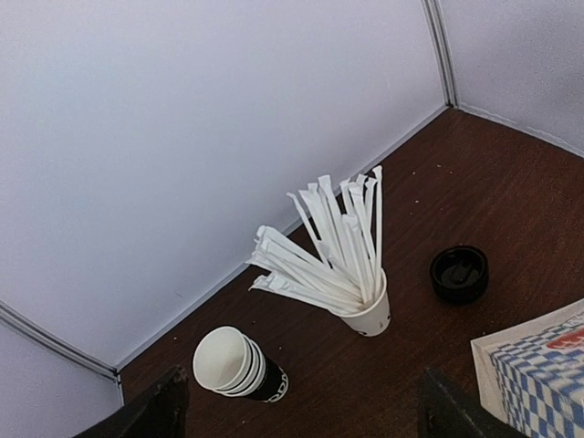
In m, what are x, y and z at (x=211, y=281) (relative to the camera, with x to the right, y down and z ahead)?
(-0.201, 0.121, 0.672)

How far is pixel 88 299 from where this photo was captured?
0.537 metres

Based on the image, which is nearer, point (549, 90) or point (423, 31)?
point (549, 90)

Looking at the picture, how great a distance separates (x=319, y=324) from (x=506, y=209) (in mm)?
395

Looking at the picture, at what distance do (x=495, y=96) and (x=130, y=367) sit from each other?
3.666 ft

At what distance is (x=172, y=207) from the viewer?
0.551m

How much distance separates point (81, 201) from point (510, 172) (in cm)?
82.3

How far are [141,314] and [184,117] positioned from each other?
1.449 feet

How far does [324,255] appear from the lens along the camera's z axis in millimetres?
400

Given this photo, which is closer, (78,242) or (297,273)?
(297,273)

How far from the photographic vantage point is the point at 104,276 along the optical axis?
53.7cm

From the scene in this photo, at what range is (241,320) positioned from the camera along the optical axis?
0.572 metres

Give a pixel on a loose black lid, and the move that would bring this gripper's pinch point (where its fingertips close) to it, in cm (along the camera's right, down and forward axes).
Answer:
(459,275), offset (23.7, 1.7, 31.9)

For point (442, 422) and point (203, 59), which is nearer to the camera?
point (442, 422)

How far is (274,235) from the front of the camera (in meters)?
0.345

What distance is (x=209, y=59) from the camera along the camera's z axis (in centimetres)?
45.7

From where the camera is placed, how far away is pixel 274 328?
1.739ft

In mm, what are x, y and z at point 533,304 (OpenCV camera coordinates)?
(344, 112, 353)
